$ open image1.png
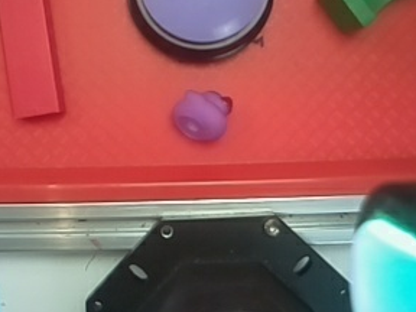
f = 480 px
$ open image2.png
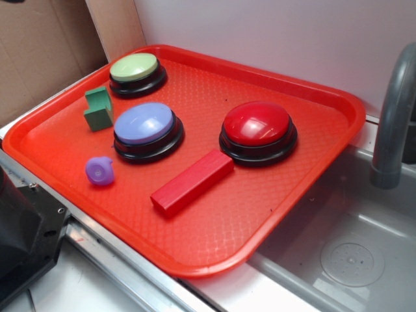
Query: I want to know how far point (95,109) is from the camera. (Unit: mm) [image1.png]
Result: Its depth is about 301 millimeters.
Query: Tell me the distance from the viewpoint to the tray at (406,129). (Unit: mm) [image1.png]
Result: Looks like 319 millimeters.
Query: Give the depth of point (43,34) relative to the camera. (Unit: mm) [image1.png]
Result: Depth: 283 millimeters.
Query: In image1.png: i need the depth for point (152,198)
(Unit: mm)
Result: Point (152,198) sits about 301 millimeters away.
